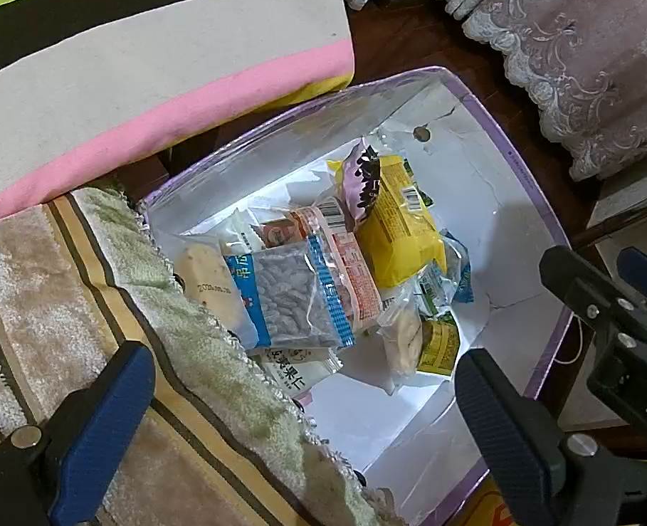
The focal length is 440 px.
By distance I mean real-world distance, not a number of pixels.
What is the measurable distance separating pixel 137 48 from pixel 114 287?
120mm

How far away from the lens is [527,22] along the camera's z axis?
1260 millimetres

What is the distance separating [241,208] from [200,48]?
0.478ft

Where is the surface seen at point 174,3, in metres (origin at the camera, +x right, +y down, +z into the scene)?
(-0.079, -0.138, 0.193)

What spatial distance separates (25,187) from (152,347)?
0.084 meters

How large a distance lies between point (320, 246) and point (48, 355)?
220 millimetres

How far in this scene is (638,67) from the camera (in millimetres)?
1046

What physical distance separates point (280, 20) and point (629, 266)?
243mm

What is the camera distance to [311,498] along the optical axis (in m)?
0.116

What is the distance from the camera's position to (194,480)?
10.2cm

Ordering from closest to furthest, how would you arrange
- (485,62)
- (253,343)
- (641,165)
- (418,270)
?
1. (253,343)
2. (418,270)
3. (641,165)
4. (485,62)

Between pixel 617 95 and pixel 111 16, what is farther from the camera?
pixel 617 95

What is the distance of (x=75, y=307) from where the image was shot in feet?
0.385

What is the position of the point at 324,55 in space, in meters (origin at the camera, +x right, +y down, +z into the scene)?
(0.001, -0.122, 0.235)

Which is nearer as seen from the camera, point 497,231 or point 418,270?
point 418,270

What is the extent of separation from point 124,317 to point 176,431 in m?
0.040

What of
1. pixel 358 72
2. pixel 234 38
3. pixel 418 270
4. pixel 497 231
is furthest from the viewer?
pixel 358 72

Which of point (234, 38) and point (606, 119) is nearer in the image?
point (234, 38)

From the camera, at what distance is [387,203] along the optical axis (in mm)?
351

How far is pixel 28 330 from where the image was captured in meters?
0.106

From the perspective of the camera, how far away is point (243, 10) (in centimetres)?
21.3

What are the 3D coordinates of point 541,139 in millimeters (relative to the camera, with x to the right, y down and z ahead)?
(878, -475, 1538)

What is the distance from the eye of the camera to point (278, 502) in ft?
0.359
